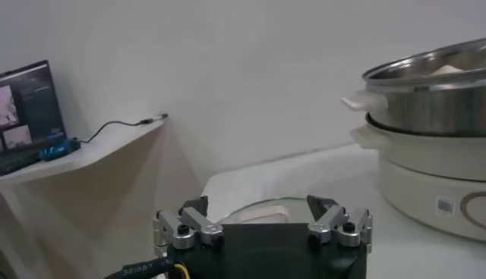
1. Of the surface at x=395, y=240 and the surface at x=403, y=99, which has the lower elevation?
surface at x=395, y=240
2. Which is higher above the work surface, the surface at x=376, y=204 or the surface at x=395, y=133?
surface at x=395, y=133
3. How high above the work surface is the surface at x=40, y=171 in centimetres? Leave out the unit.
21.0
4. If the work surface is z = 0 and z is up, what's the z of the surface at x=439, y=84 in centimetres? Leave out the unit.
20.9
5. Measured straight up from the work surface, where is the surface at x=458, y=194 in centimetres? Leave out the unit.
7.4
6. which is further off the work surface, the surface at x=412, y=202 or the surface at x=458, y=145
surface at x=458, y=145
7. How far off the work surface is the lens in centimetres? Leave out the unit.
28.1
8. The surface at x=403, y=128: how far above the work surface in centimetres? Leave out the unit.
15.4
